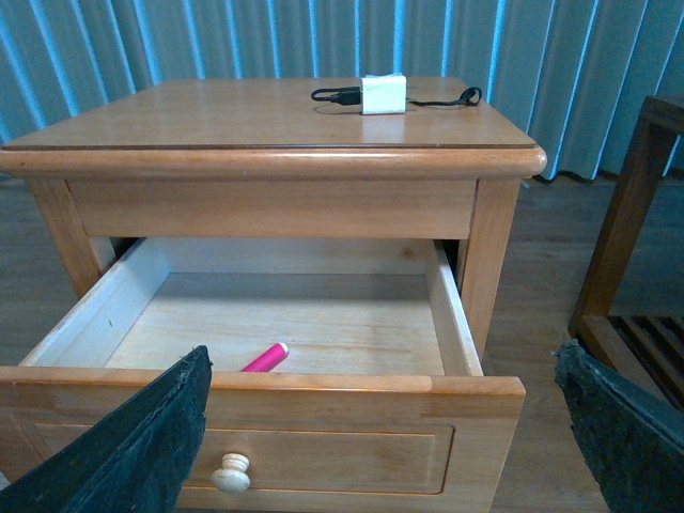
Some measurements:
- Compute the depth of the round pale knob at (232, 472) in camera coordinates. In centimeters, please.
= 27.7
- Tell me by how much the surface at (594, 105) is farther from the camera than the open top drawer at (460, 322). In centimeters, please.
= 122.1
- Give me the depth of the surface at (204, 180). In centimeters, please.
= 37.4
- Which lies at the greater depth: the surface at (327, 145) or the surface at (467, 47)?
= surface at (467, 47)
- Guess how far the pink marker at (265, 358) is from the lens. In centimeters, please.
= 40.7
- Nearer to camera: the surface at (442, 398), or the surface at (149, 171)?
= surface at (442, 398)
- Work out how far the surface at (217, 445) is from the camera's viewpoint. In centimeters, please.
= 28.8
